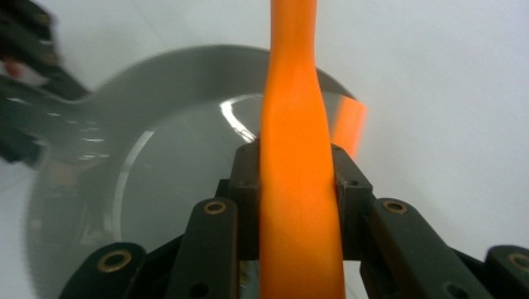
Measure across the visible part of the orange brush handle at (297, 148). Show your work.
Actual size: about 2.2 cm
Opposite edges: (261, 150), (330, 148)
Size in the image = sqrt((330 - 261)^2 + (150 - 148)^2) = 69 px
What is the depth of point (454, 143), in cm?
16.1
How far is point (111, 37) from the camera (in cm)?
23.0
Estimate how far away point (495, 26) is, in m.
0.20
